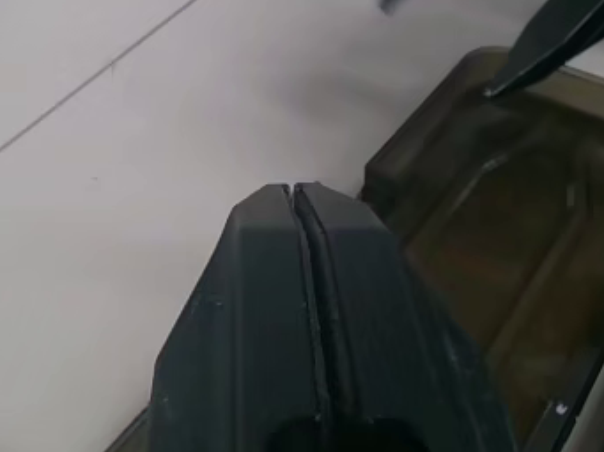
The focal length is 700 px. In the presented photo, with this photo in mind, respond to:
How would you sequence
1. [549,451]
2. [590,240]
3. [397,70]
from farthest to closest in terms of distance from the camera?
[397,70], [590,240], [549,451]

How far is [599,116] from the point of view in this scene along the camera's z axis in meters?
0.226

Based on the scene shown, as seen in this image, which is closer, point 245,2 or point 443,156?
point 443,156

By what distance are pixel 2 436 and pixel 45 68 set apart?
0.160 m

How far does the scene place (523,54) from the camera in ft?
0.745

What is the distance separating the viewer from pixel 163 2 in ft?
1.005

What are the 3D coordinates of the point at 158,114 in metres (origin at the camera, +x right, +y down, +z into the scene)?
(-0.053, -0.041, 0.255)

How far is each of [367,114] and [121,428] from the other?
13.2cm

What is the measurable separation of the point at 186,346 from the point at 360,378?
0.057 feet

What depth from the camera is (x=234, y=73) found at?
0.268m

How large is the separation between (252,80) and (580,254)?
13.1 centimetres

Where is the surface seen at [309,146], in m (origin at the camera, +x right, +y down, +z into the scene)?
(0.002, -0.027, 0.239)

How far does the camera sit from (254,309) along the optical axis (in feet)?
0.218

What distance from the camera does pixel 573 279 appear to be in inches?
7.58

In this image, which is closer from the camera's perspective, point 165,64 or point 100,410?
point 100,410

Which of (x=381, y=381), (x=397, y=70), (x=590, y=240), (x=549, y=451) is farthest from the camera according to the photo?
(x=397, y=70)

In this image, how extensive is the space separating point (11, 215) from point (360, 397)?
0.197 meters

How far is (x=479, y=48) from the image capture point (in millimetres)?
256

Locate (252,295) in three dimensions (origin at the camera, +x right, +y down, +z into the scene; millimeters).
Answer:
(-5, 7, 68)

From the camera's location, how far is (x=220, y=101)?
0.844 ft

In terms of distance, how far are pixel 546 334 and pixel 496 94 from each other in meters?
0.085

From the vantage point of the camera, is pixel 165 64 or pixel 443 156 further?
pixel 165 64

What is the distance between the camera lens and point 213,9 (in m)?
0.299
